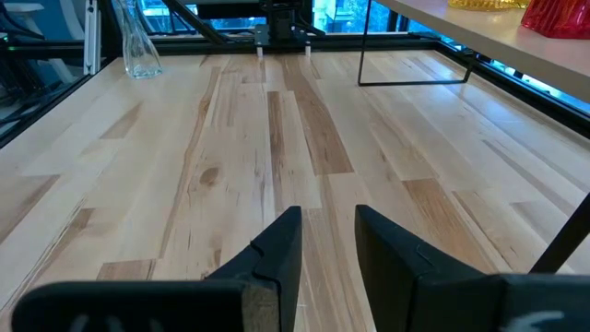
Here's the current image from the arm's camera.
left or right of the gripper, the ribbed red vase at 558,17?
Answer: Right
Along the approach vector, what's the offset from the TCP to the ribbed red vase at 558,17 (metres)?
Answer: 0.139 metres
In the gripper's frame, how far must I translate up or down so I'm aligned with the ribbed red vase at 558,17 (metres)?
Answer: Up: 0.081 metres
